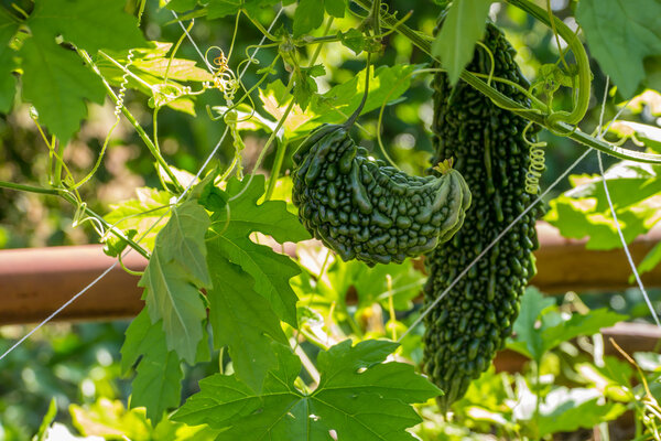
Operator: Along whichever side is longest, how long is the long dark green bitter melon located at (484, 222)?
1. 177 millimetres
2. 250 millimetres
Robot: 2
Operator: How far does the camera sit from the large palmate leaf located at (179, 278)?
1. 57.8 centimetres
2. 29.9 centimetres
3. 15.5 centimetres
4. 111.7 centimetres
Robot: 1
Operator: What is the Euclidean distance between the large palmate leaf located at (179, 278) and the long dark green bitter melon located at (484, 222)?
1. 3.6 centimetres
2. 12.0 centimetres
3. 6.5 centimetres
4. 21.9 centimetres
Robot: 4
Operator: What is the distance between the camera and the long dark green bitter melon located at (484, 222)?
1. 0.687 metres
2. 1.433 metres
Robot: 1
